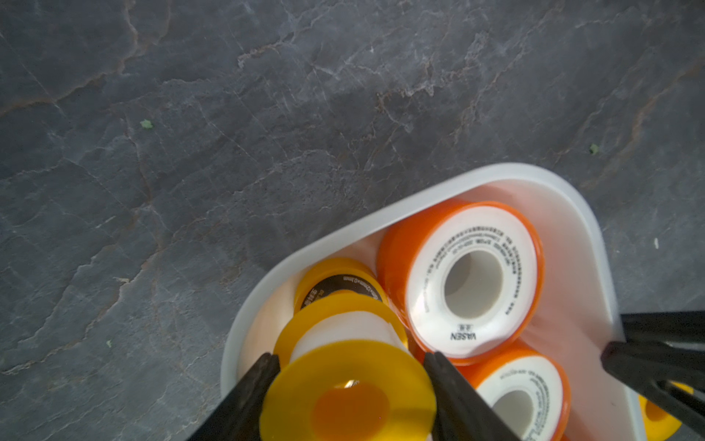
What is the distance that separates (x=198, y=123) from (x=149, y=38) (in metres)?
0.043

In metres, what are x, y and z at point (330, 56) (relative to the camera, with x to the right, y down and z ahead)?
(-0.011, -0.089, 0.140)

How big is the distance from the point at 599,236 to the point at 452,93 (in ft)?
0.342

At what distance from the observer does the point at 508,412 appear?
0.426ft

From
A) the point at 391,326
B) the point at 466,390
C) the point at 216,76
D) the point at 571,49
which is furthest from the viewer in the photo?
the point at 571,49

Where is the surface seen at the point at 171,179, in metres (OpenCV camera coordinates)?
(-0.097, -0.022, 0.134)

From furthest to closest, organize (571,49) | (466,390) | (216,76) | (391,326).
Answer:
(571,49) → (216,76) → (391,326) → (466,390)

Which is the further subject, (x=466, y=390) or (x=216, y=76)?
(x=216, y=76)

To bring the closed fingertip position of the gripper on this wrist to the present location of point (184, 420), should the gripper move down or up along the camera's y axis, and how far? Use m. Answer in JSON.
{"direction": "down", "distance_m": 0.062}

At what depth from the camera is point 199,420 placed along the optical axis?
0.497ft

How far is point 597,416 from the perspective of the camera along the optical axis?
133 mm

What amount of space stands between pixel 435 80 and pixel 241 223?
0.142m

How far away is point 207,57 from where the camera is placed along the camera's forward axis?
0.428 ft

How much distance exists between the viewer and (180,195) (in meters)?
0.136

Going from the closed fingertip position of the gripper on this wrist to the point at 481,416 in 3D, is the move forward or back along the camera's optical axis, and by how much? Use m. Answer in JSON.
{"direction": "back", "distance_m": 0.034}

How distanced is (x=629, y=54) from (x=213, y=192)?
0.289 meters

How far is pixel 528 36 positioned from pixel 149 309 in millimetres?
279

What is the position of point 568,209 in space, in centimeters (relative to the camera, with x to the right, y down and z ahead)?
(9.1, -0.5, 10.2)

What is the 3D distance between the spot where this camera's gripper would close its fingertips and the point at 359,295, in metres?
0.024

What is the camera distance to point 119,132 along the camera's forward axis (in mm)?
128

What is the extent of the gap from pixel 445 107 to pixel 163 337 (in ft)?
0.698

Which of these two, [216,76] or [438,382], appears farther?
[216,76]

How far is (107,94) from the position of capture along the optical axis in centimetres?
12.5

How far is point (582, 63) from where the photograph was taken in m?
0.166

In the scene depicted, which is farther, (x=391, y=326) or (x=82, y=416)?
(x=82, y=416)

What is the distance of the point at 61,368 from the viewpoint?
0.136 metres

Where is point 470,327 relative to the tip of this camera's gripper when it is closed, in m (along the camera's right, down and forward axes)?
(0.056, -0.005, 0.020)
